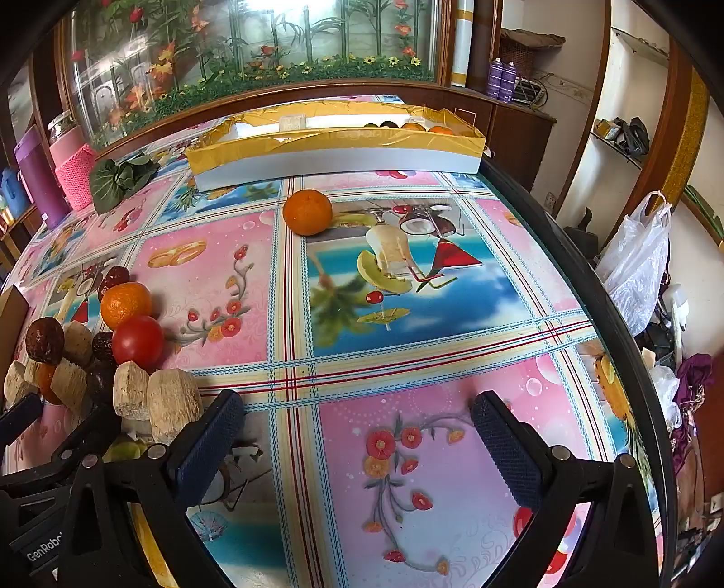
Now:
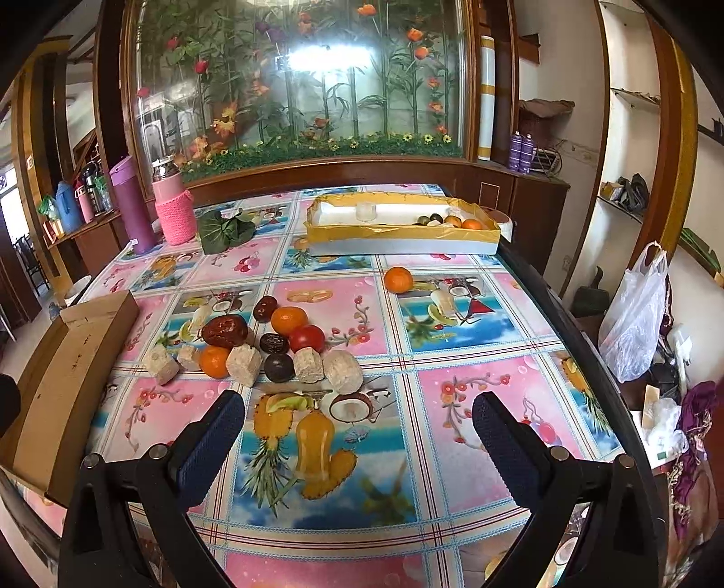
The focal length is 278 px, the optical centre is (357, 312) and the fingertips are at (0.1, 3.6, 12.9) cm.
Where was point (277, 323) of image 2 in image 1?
[105, 315]
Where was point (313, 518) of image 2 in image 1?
out of view
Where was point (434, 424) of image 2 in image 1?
[345, 524]
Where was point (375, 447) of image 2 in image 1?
[235, 555]
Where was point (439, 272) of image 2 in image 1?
[386, 196]
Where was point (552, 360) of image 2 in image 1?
[582, 362]
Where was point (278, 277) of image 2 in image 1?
[149, 232]
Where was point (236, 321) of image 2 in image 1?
[45, 326]
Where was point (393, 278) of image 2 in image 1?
[296, 209]
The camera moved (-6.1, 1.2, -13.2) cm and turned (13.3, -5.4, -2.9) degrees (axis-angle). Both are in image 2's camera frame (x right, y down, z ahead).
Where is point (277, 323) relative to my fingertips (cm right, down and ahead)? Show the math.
Same point in image 1: (105, 315)
Lens distortion: too large to triangulate
Depth: about 25.6 cm
Right of the camera: about -7.6 cm
Down from the camera: about 1.0 cm
Offset = (right, down, depth) - fingertips = (-7.6, 1.0, 25.6) - (0.1, 3.6, 12.9) = (-7.7, -2.6, 12.7) cm
Between the fingers? no
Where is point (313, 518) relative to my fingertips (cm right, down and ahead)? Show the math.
Same point in image 1: out of view, so can't triangulate
Depth: about 14.0 cm
Right of the camera: about -2.8 cm
Down from the camera: about 13.2 cm
Offset = (right, down, depth) - fingertips = (-2.8, 13.2, 14.0) - (0.1, 3.6, 12.9) = (-2.9, 9.6, 1.1) cm
Between the fingers? no
